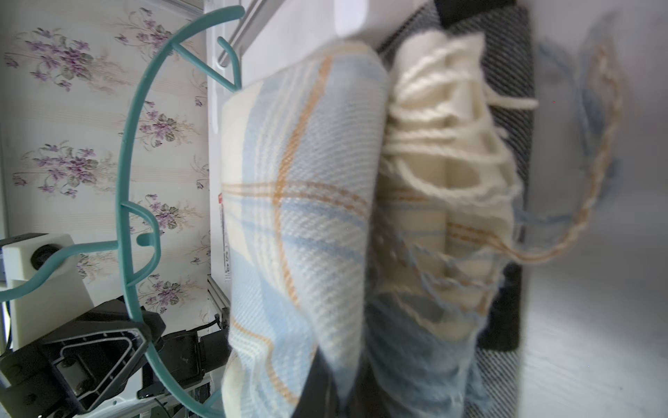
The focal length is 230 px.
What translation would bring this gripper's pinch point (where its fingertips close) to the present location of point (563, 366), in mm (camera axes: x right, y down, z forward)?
(101, 15, 9)

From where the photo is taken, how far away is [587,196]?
95 millimetres

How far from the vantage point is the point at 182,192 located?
687mm

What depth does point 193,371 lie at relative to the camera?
41.6cm

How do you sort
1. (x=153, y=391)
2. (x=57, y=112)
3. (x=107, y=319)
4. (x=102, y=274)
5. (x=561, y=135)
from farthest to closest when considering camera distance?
(x=102, y=274)
(x=57, y=112)
(x=153, y=391)
(x=107, y=319)
(x=561, y=135)

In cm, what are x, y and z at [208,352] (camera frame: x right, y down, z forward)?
(-24.4, 25.7, 44.5)

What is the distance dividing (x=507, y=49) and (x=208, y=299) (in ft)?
2.84

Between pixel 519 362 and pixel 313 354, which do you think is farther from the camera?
pixel 519 362

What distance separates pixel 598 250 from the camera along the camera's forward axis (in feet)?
0.31

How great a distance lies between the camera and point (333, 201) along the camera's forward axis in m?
0.08

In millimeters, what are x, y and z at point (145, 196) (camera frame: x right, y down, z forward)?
(-520, -29, 637)

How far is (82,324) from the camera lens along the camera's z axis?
189mm

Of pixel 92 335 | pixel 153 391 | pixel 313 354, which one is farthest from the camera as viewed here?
pixel 153 391

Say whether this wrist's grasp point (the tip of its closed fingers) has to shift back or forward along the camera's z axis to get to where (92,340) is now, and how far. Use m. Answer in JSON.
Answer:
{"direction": "forward", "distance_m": 0.085}

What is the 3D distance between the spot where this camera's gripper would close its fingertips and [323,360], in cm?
2.4

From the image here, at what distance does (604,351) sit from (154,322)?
27.8 cm

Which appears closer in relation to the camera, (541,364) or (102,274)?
(541,364)

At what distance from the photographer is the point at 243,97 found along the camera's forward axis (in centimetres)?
11.9

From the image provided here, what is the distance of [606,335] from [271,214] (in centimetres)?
14.2

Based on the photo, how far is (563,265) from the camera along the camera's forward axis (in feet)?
0.34

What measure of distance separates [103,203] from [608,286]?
2.797 feet

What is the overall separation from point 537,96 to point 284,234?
12.3 centimetres

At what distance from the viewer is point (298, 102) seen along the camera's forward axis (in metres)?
0.09

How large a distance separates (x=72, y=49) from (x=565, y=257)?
0.90 meters

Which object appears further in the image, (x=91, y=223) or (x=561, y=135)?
(x=91, y=223)

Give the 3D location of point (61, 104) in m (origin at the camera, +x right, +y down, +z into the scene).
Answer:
(-0.626, -0.218, 0.532)

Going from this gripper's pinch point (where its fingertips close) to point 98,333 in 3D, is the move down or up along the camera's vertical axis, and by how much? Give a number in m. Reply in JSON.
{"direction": "down", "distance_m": 0.040}
